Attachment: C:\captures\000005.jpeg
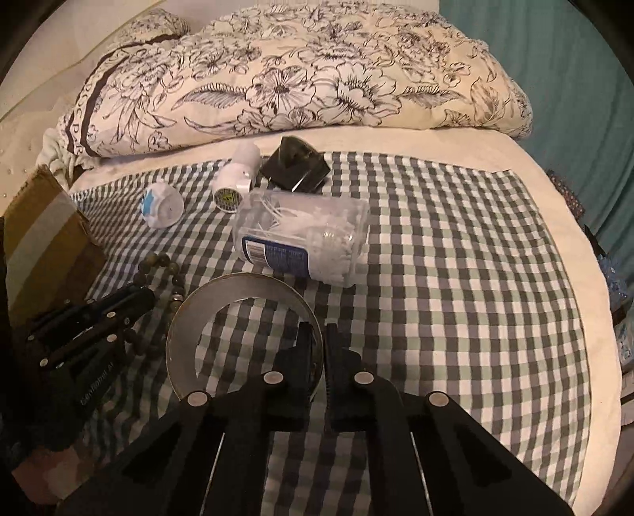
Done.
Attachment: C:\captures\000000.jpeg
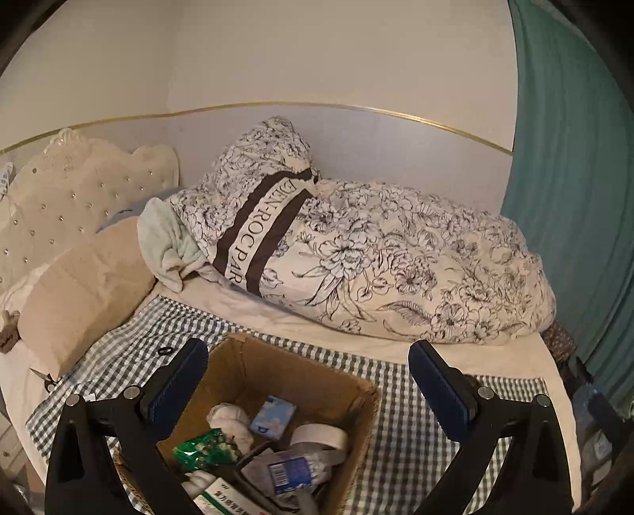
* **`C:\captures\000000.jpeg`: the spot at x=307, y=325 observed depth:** 57.8 cm
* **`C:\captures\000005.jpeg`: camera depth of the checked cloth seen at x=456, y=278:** 17.3 cm
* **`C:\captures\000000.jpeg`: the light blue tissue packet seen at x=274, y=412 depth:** 34.7 cm
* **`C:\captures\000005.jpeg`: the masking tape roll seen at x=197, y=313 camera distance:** 14.0 cm
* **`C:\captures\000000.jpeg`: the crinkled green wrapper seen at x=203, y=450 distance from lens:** 25.9 cm
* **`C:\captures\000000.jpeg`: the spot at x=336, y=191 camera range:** 80.3 cm
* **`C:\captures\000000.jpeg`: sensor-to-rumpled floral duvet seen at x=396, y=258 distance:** 54.3 cm
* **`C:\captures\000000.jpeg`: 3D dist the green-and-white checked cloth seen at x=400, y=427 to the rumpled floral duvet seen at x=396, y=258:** 36.8 cm
